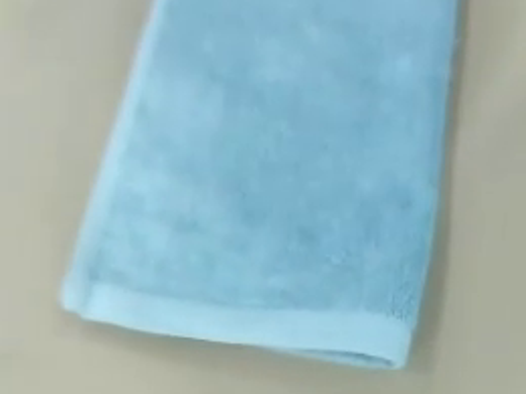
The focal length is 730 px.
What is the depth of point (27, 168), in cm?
36.5
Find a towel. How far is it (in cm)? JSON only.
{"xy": [264, 207], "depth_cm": 35.5}
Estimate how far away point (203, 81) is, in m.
0.375
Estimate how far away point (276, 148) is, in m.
0.364
